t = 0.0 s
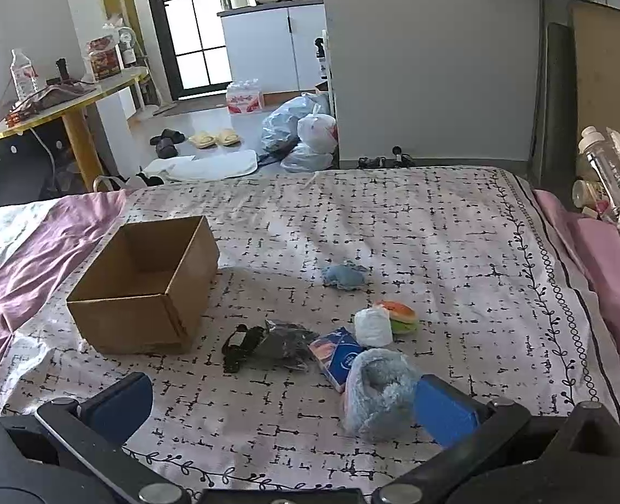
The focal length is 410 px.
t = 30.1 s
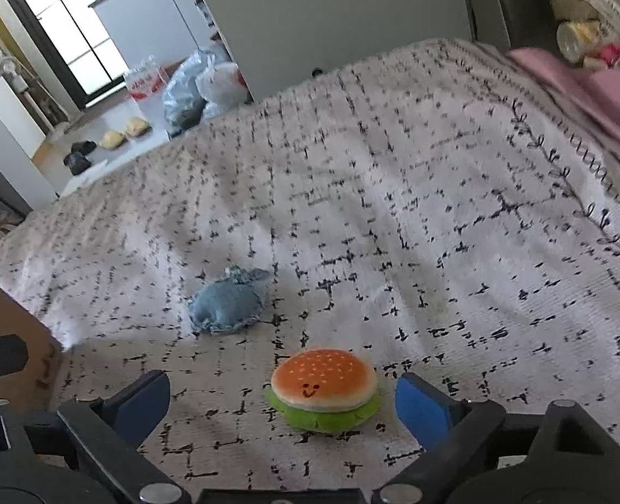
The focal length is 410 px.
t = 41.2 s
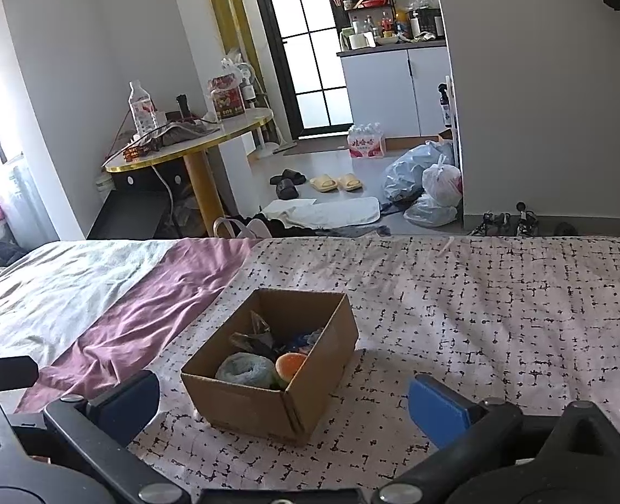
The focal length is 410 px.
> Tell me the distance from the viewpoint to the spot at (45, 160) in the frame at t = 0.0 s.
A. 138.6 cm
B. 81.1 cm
A.
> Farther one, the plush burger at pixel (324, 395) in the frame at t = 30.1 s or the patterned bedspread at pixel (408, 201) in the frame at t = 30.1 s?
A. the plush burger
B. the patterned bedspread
B.
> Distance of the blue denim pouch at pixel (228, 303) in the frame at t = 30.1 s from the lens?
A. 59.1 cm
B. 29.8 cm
B.
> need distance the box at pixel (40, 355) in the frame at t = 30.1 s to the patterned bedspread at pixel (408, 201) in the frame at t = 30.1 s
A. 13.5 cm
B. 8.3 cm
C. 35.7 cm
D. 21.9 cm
C.
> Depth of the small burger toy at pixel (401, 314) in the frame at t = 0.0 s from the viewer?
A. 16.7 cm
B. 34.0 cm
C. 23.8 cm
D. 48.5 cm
D.
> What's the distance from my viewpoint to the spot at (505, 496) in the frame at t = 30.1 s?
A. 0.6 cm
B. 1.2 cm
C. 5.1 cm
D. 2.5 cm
C.
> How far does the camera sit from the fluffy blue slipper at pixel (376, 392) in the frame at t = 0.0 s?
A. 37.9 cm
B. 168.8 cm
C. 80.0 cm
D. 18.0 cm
A.
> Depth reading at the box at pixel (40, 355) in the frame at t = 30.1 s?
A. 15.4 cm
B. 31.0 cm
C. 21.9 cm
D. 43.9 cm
B.
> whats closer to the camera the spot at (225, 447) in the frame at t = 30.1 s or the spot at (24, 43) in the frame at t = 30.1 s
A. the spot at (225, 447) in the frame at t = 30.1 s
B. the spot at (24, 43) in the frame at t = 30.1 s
A.
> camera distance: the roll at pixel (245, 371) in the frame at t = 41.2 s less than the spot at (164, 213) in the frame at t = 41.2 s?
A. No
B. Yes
B.
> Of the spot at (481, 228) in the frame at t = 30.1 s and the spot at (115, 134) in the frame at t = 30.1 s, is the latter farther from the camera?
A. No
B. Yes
B.
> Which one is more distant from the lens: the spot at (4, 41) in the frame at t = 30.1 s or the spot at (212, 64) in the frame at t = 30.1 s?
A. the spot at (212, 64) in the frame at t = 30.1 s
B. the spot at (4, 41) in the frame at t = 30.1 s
B.
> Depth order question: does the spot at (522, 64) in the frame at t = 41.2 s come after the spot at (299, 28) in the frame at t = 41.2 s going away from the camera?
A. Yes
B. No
B.
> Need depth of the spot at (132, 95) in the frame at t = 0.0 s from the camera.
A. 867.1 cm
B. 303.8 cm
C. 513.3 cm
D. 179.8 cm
B.
